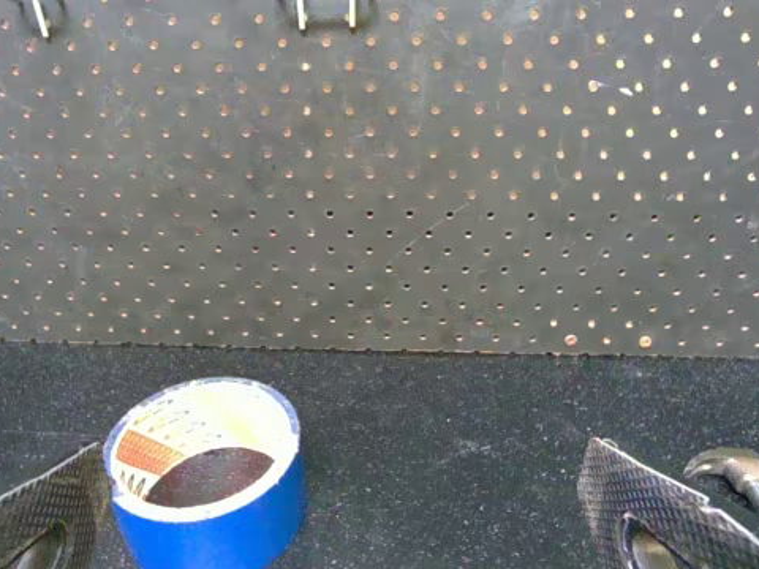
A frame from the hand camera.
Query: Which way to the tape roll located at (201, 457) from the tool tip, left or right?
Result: left
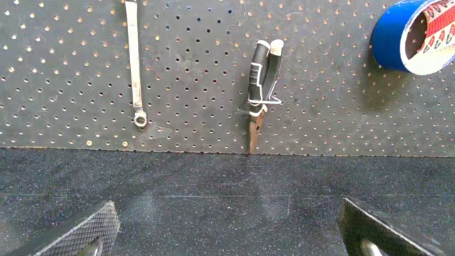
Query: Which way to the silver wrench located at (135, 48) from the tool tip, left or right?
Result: left
